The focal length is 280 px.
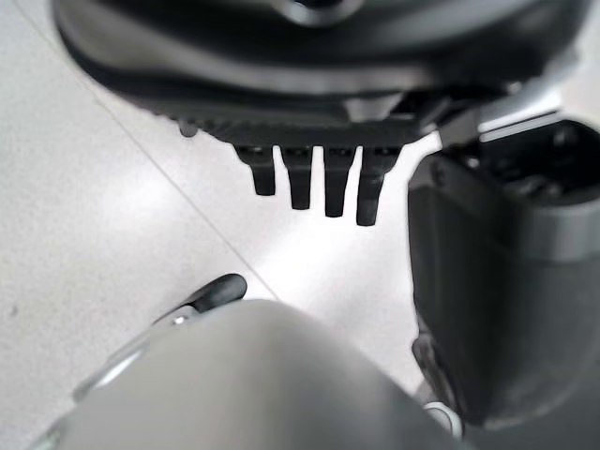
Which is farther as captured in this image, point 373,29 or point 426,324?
point 426,324

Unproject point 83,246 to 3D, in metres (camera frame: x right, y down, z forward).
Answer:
(-0.403, 0.020, 0.501)

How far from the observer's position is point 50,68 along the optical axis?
512 mm

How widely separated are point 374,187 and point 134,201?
1.786 ft

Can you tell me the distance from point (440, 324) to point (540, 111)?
5.3cm

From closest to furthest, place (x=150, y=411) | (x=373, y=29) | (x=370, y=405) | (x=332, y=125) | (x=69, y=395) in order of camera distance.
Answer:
(x=373, y=29), (x=332, y=125), (x=150, y=411), (x=370, y=405), (x=69, y=395)

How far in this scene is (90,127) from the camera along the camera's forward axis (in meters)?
0.523

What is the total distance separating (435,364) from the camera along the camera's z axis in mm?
82

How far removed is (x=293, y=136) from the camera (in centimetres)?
7.6

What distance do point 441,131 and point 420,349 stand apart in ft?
0.209

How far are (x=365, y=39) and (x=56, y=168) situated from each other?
0.653m

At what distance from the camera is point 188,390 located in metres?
0.128

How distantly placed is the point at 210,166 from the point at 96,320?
0.343m

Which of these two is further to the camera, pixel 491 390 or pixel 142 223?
pixel 142 223

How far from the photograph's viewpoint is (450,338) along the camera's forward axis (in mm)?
73

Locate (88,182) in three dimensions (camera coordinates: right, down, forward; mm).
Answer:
(-405, -94, 513)

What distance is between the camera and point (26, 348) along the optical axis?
460mm

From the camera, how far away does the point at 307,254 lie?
0.620 m

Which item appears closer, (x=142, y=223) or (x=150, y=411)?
(x=150, y=411)

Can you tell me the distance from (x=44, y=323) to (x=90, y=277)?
9.8 centimetres

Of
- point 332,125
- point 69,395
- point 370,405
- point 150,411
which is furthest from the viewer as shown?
point 69,395

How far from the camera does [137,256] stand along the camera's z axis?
523mm

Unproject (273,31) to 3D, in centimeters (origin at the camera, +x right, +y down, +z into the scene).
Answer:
(-0.7, -3.3, 4.6)
